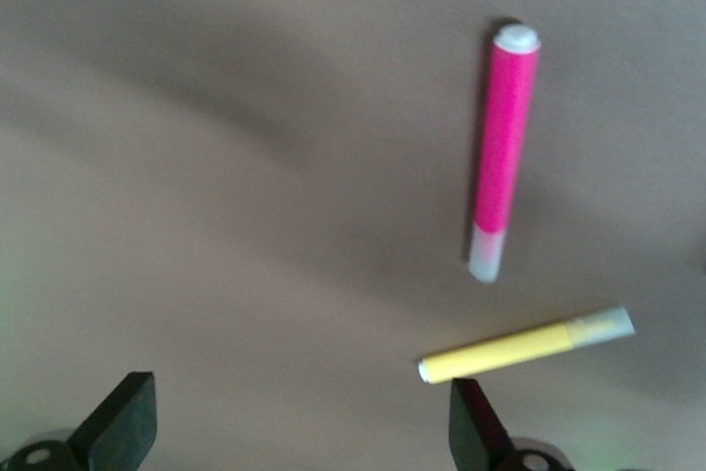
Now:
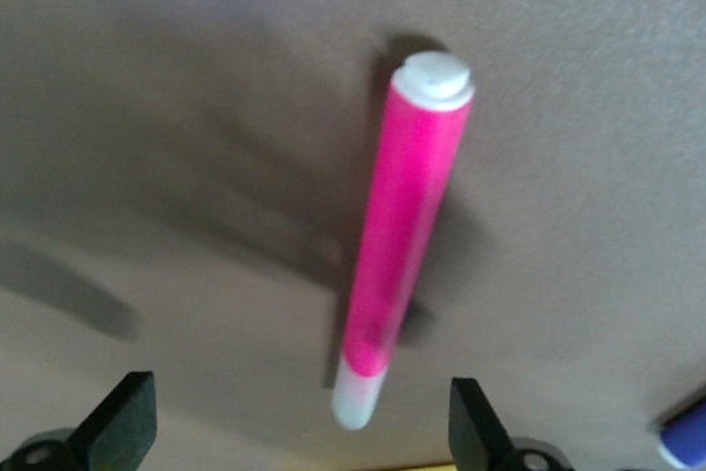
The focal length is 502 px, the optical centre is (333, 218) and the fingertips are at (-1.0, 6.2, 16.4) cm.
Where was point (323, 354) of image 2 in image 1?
[461, 227]
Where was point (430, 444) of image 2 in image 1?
[544, 303]
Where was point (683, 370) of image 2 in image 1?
out of view
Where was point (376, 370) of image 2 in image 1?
[500, 227]
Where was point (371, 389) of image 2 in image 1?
[497, 244]
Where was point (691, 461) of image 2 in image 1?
out of view
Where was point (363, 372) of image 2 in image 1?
[491, 229]
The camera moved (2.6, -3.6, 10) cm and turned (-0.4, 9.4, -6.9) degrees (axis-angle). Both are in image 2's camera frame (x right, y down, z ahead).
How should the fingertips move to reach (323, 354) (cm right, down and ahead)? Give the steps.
In image 1: (461, 227)
Lens distortion: small
With the camera's turn undone = (461, 227) rotated by (0.4, -9.4, 6.9) degrees = (375, 233)
Shift in y = 233 - 354 = -121 px
Pixels from centre = 233 - 218 = 15 px
Depth = (focal length * move down - pixels from centre * move ahead) / shift = (502 * (-3.6) - 15 * 10) / (-121) = (-1807.2 - 150) / (-121) = -1957.2 / (-121) = 16.2 cm
Right of the camera = (x - centre x) * depth / focal length = (323 - 333) * 16.2 / 502 = -0.3 cm
Down from the camera = (y - centre y) * depth / focal length = (354 - 218) * 16.2 / 502 = 4.4 cm
From the fingertips = (right, down, depth) - fingertips = (-0.3, 4.4, 16.2) - (-1.0, 6.2, 16.4) = (0.7, -1.8, -0.2) cm
Would closing now pinch that exact spot? no
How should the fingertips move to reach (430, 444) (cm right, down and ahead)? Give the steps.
In image 1: (544, 303)
Lens distortion: small
With the camera's turn undone = (544, 303) rotated by (0.4, -9.4, 6.9) degrees = (442, 314)
Shift in y = 314 - 444 = -130 px
Pixels from centre = 314 - 218 = 96 px
Depth = (focal length * move down - pixels from centre * move ahead) / shift = (502 * (-3.6) - 96 * 10) / (-130) = (-1807.2 - 960) / (-130) = -2767.2 / (-130) = 21.3 cm
Right of the camera = (x - centre x) * depth / focal length = (430 - 333) * 21.3 / 502 = 4.1 cm
Down from the camera = (y - centre y) * depth / focal length = (444 - 218) * 21.3 / 502 = 9.6 cm
From the fingertips = (right, down, depth) - fingertips = (4.1, 9.6, 21.3) - (-1.0, 6.2, 16.4) = (5.1, 3.4, 4.9) cm
Would closing now pinch that exact spot? no
